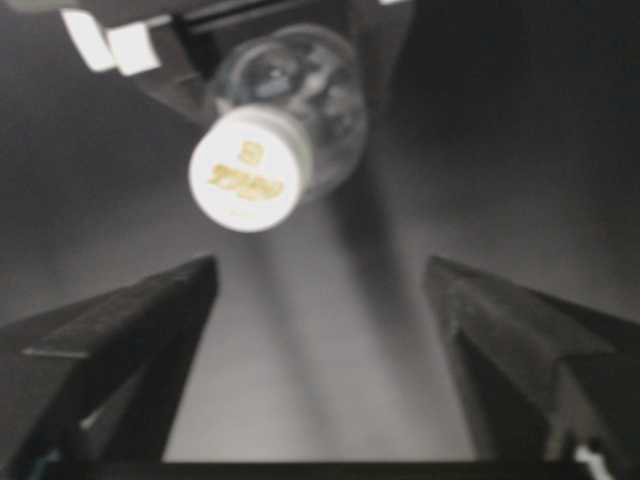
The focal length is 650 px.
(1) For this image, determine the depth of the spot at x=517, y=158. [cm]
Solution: 37.5 centimeters
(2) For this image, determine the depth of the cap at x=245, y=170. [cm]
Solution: 18.6 centimeters
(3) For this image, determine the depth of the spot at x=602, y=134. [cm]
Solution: 36.6 centimeters
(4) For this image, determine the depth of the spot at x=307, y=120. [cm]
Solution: 23.1 centimeters
